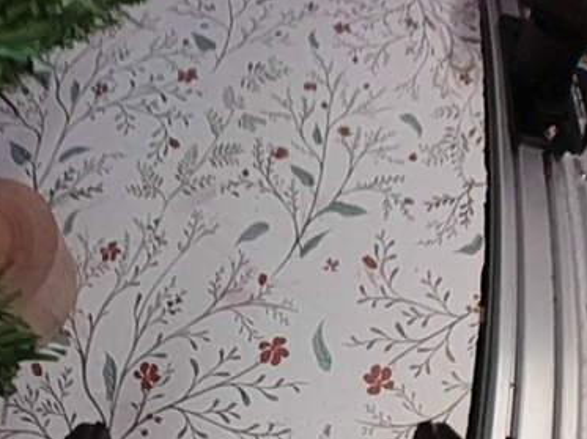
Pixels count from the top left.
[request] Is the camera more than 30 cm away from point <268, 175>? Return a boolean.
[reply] true
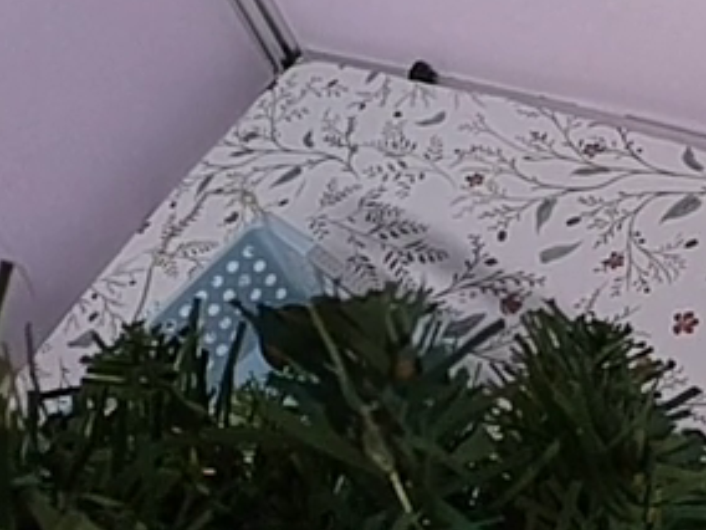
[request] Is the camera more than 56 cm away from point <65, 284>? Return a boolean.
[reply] true
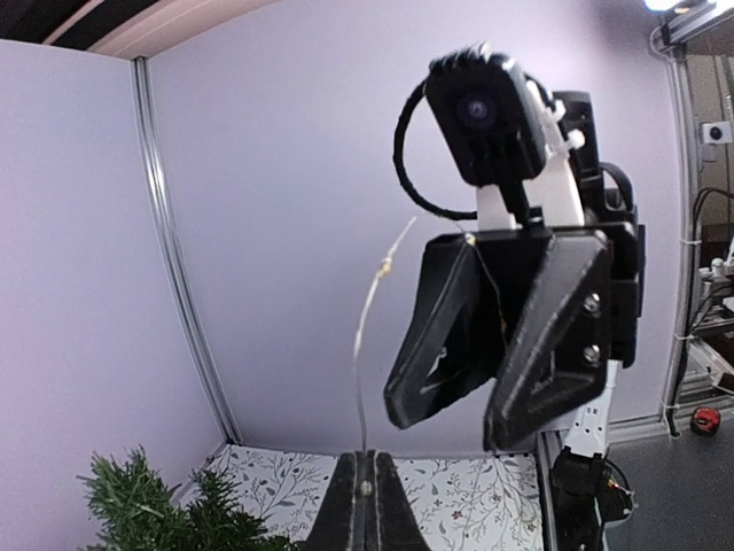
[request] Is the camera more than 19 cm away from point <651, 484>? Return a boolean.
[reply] true
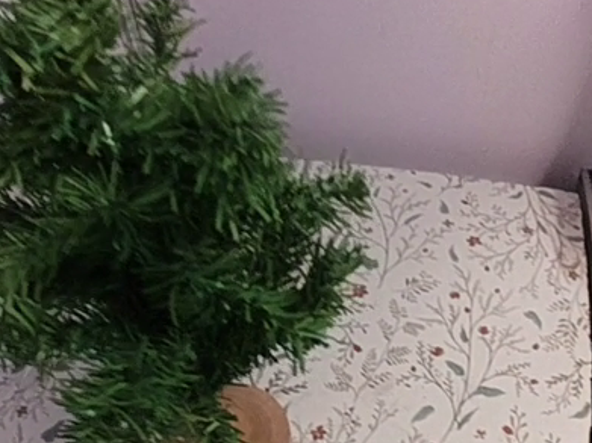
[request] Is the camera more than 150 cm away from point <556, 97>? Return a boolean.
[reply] false
